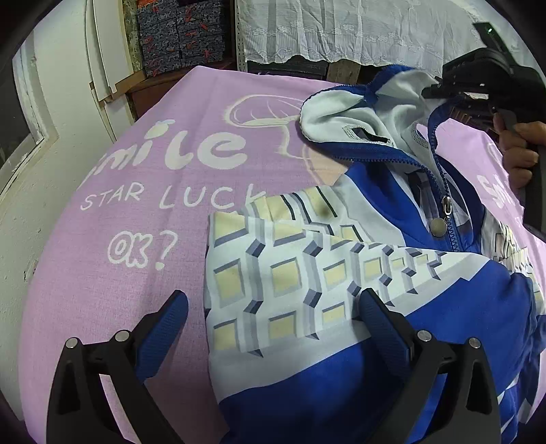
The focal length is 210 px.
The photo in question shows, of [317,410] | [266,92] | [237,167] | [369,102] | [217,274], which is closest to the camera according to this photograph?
[317,410]

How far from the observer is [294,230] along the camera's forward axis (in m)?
0.12

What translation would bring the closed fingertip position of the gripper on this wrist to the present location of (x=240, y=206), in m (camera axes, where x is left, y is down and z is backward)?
(0.025, -0.055, -0.024)

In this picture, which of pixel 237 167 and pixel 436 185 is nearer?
pixel 436 185

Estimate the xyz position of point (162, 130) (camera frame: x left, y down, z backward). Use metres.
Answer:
(0.139, -0.127, -0.210)

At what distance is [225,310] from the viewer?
0.335 feet

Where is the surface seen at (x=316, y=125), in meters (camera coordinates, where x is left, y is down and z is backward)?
(-0.049, -0.124, -0.216)

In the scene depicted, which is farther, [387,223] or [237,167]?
[237,167]

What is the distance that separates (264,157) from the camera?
19.2cm

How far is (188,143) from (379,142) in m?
0.20

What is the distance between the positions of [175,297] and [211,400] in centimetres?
6.0

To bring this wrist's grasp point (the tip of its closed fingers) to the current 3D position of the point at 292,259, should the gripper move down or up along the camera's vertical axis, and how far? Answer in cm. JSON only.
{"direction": "up", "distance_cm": 2.1}

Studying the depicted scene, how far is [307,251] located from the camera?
0.383 ft

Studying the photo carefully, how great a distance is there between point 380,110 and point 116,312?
13.80 inches

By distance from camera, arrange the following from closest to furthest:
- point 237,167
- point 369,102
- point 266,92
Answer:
point 237,167
point 369,102
point 266,92

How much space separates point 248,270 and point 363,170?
0.13 m

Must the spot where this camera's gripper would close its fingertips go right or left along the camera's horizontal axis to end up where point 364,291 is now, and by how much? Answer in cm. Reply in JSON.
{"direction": "right", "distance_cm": 4.8}

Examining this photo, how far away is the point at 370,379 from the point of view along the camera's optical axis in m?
0.08

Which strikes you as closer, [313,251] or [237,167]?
[313,251]

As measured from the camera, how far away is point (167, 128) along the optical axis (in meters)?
0.21

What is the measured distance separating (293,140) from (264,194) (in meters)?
0.09

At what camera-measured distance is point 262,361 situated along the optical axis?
0.09 m

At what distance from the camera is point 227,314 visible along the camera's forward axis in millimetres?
101

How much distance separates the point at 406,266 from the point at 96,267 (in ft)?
0.72

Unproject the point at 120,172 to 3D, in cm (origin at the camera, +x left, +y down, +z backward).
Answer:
(16.5, -6.5, -17.4)

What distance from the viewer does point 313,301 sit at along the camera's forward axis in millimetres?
103

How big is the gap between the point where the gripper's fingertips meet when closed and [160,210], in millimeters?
107
